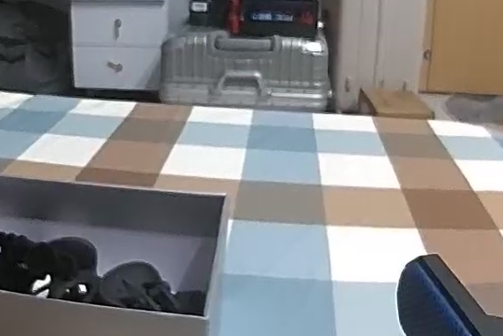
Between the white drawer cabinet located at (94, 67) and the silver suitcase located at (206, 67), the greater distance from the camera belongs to the white drawer cabinet.
